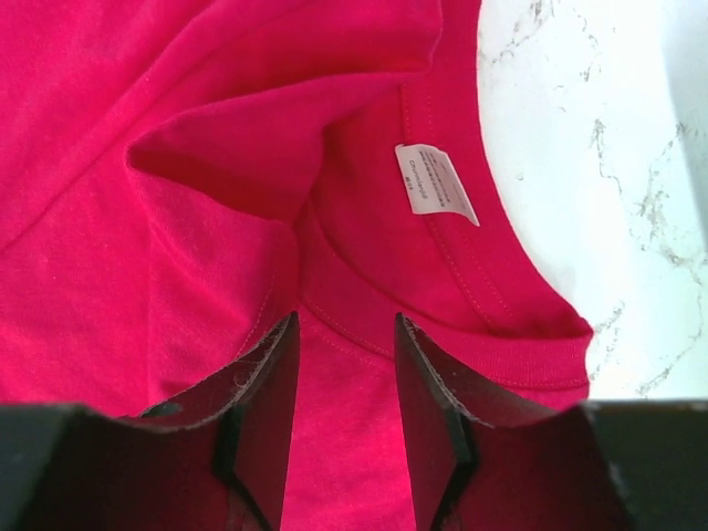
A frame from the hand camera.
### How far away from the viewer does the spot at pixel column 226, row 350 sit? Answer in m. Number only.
0.143

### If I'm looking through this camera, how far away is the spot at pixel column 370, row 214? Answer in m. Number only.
0.159

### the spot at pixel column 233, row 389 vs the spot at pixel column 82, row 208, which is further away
spot at pixel column 82, row 208

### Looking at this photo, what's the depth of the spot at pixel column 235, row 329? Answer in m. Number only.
0.141

